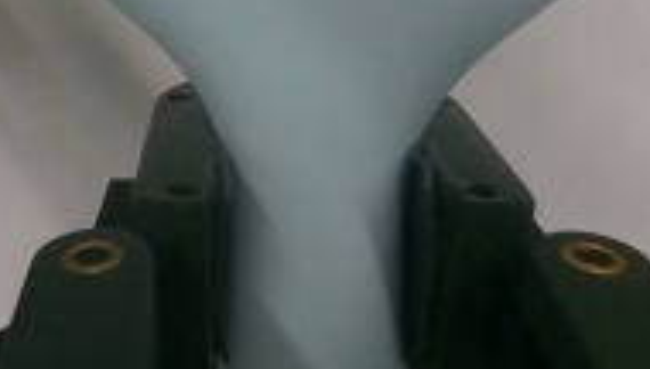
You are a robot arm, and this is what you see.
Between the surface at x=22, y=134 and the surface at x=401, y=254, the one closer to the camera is the surface at x=401, y=254.
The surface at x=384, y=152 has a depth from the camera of 81 mm.
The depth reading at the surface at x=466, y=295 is 77 mm.
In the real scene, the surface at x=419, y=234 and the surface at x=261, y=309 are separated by 19 mm, point to point.
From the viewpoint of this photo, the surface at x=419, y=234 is 82 mm away.
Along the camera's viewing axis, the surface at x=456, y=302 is 78 mm out.
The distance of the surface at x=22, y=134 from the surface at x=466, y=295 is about 137 mm.
